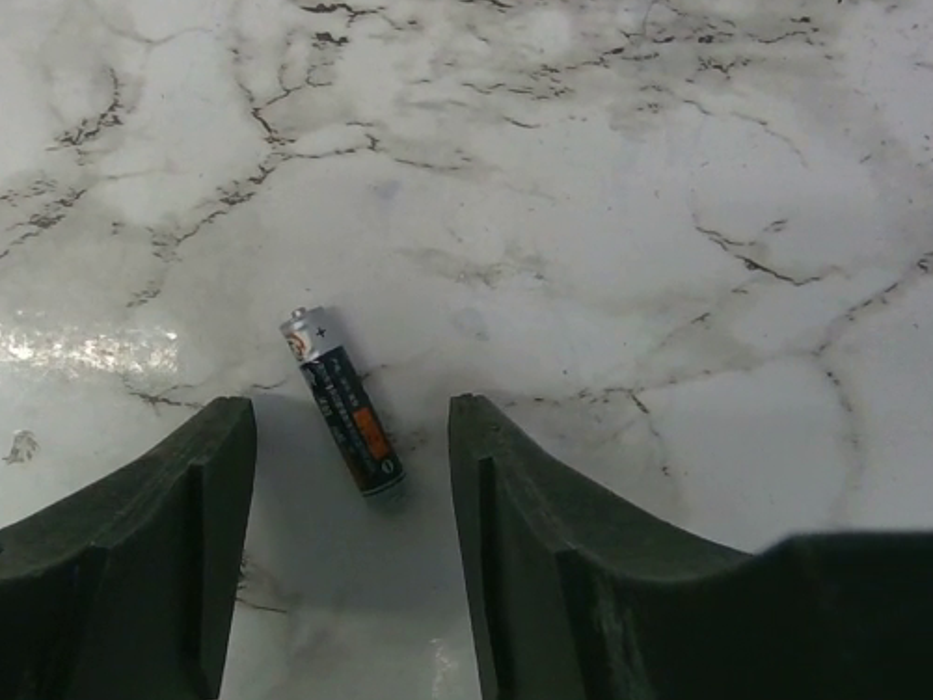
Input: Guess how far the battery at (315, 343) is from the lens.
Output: About 148 mm.
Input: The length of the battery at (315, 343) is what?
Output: About 40 mm.
